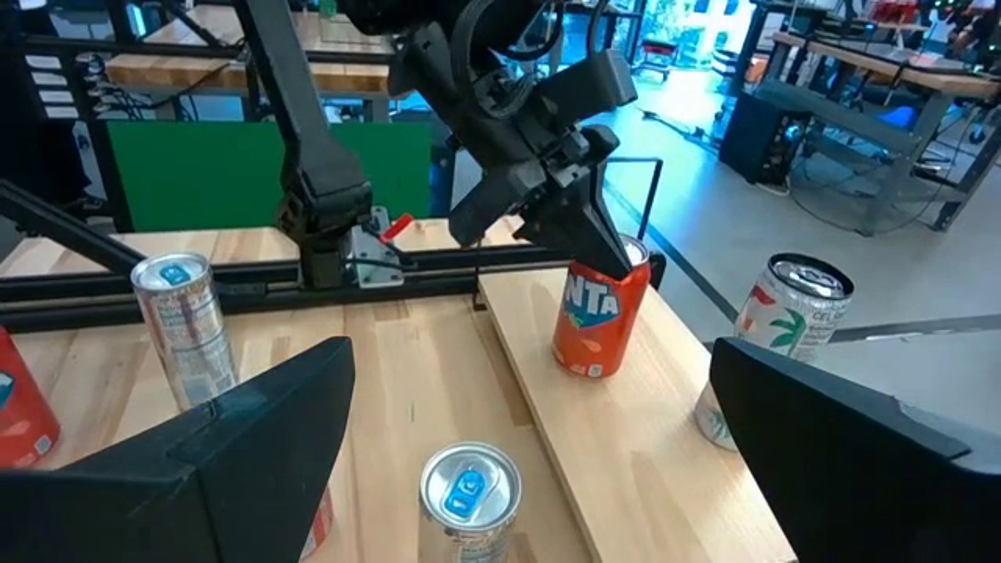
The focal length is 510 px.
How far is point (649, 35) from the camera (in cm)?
463.3
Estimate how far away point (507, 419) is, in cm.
46.7
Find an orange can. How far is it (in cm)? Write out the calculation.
Position in the image: (602, 299)
Edges: (565, 292), (635, 316)
Span in pixels = sqrt((635 - 565)^2 + (316 - 292)^2) = 74 px
Physical span ≈ 6.1 cm
Distance from the camera = focal length * physical span / span in pixels = 510 * 6.1 / 74 = 42.0 cm
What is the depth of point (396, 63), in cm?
34.1
